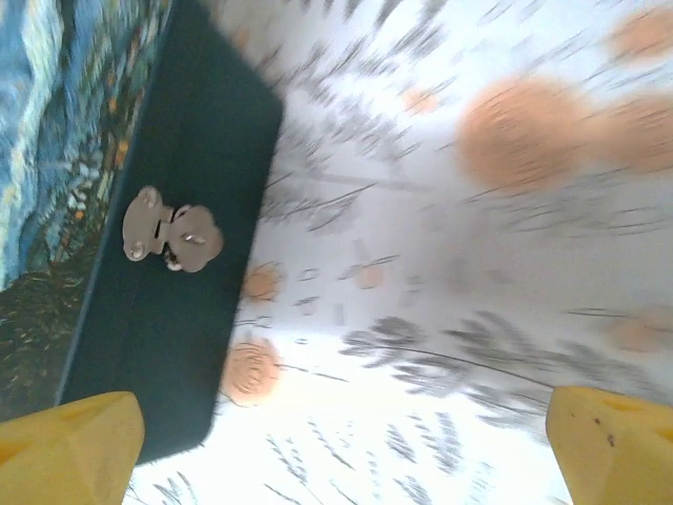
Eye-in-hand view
Q1. Depth estimate for the point at (249, 346), please. Reply in plain English.
A1. Roughly 17.5 centimetres.

Q2. Camera-to-point at (516, 475) range? Reply in plain English.
A2. Its depth is about 13.0 centimetres.

Q3. Does the camera see the point at (114, 172) at a greater distance than the point at (446, 267)? Yes or no?
A3. no

Q4. Range to the point at (492, 370)? Reply in plain English.
A4. It's about 14.0 centimetres away.

Q5. Give the depth of the point at (548, 401) relative to the camera. Reply in plain English.
A5. The point at (548, 401) sits about 13.2 centimetres away.

